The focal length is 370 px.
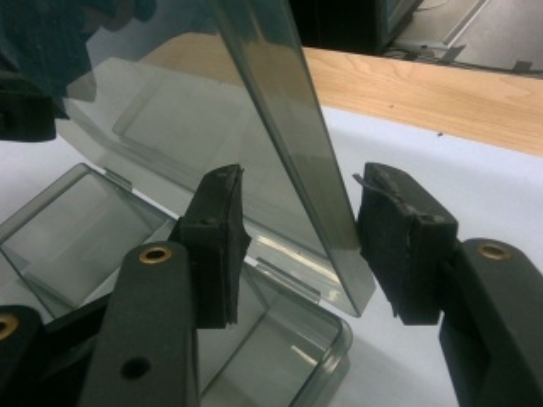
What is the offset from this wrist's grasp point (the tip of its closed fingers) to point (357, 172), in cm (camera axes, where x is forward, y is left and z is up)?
(11.0, -4.1, 2.5)

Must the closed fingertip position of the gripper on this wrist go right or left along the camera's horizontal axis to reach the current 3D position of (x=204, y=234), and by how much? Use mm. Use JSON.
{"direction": "left", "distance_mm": 24}

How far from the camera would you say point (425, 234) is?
0.073m

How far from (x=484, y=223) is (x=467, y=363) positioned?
13.0 cm

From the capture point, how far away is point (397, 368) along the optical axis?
148 millimetres

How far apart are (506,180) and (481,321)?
158 millimetres

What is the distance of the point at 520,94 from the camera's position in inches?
10.14

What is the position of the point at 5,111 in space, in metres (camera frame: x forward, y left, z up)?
(0.177, 0.127, 0.044)

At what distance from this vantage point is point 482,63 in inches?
53.27

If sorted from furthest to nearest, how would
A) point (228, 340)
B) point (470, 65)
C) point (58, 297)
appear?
point (470, 65) > point (58, 297) > point (228, 340)

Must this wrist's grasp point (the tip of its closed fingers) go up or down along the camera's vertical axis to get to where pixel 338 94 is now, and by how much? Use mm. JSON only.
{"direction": "up", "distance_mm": 100}

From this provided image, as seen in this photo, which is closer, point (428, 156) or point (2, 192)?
point (428, 156)

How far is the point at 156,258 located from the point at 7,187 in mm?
318

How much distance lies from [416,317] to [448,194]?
13.1 centimetres

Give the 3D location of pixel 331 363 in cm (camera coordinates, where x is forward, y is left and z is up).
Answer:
(11.7, -1.9, -5.1)

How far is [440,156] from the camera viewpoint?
0.211 metres

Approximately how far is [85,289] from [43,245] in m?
0.039

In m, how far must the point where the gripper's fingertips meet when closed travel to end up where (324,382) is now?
0.051

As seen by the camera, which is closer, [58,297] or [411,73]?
[58,297]

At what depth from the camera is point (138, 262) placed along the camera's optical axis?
71 mm

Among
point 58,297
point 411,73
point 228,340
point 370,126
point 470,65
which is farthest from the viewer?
point 470,65

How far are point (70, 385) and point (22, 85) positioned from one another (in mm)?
197

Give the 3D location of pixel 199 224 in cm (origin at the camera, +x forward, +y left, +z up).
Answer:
(7.6, 1.5, -0.4)

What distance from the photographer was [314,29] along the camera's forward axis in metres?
1.371

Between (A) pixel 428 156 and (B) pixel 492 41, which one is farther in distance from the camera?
(B) pixel 492 41

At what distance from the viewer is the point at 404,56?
1.494 meters

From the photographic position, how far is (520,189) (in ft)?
0.603
